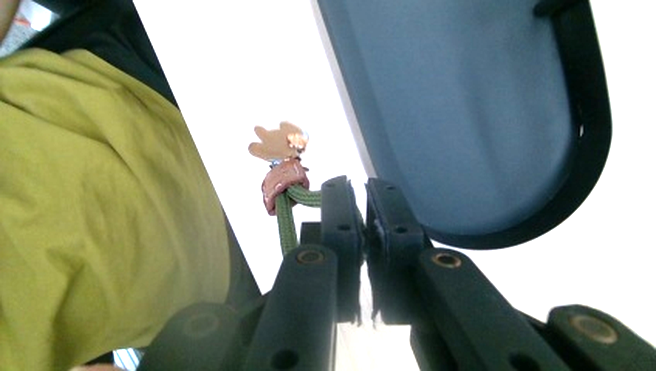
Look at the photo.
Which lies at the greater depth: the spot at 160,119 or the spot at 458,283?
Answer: spot at 160,119
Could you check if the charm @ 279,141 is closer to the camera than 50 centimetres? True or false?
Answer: True.
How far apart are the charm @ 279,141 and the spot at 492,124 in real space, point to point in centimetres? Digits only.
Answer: 16.1
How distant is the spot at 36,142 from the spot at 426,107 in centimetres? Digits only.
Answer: 33.7
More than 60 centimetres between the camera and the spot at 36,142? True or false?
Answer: False.
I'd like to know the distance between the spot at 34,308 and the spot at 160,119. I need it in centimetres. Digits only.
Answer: 19.5
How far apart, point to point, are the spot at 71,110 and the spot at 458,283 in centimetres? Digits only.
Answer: 37.0
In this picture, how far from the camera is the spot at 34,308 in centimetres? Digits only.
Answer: 28.7
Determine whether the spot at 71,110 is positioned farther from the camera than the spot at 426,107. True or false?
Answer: True.
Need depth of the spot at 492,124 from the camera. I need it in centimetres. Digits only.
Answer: 24.7
